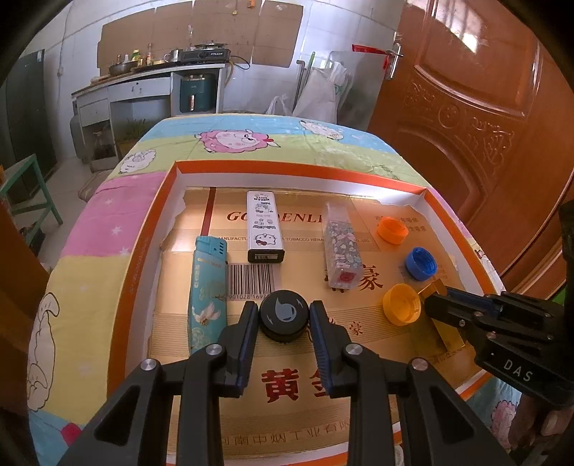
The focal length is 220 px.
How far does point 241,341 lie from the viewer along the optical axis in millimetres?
84

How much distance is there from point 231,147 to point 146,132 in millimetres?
1594

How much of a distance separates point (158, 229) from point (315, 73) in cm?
155.1

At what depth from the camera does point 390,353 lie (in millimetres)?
126

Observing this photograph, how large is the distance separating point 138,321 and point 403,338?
0.175 m

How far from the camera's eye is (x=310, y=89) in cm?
114.4

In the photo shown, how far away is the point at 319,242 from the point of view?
0.179m

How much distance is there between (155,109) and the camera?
1249mm

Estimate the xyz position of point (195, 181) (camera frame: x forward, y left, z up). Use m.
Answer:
(0.198, 0.089, 0.068)

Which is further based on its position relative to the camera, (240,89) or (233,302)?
(240,89)

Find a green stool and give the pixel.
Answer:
(41,177)

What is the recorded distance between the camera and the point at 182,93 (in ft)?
3.660

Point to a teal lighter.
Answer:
[207,287]

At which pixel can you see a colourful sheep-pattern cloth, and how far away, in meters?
(233, 138), 0.312 meters

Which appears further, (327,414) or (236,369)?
(327,414)

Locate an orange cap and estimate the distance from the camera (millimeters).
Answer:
(393, 230), 196 millimeters

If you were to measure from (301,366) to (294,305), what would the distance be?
0.121ft

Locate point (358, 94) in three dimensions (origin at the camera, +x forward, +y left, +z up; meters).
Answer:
(1.171, -0.502, 1.071)

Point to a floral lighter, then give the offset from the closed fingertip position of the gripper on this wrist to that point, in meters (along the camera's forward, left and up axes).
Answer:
(340,249), offset (0.016, -0.038, 0.035)

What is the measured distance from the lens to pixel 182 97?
113.4cm

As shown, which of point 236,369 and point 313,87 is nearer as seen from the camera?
point 236,369

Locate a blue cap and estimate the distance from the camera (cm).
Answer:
[420,264], 17.2 cm

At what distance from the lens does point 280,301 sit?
0.410 ft
